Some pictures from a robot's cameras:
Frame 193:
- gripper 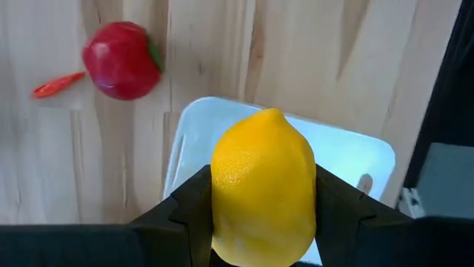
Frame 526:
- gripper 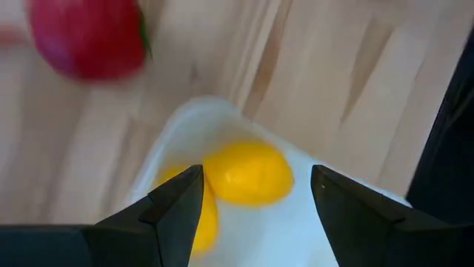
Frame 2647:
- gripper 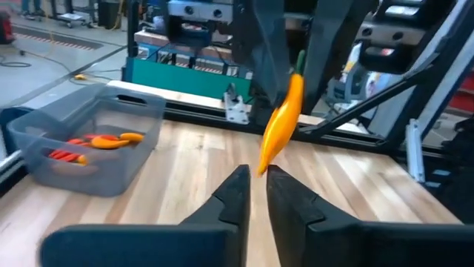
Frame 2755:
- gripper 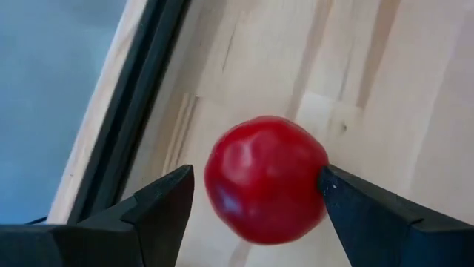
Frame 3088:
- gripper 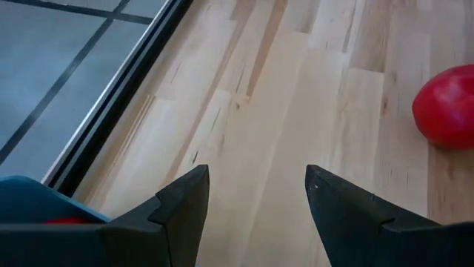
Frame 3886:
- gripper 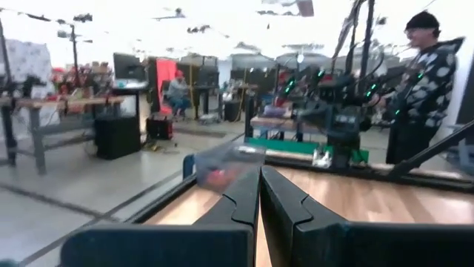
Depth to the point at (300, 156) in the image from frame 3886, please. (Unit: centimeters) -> 85.4 cm.
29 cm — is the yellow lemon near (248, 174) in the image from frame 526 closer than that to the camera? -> Yes.
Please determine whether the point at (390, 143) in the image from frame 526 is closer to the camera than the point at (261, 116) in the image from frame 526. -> No.
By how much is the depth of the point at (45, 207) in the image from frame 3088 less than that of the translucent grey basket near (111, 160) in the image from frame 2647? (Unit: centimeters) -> 10.9 cm.
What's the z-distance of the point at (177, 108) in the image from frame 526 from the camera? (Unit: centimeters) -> 20.2 cm.
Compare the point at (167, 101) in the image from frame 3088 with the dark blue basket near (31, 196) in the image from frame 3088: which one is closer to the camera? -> The dark blue basket near (31, 196) in the image from frame 3088.
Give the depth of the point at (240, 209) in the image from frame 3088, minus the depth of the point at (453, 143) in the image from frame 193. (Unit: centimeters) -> -9.0 cm.
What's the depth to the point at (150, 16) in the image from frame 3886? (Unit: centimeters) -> 463.1 cm.
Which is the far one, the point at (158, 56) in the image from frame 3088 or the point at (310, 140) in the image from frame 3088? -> The point at (158, 56) in the image from frame 3088.
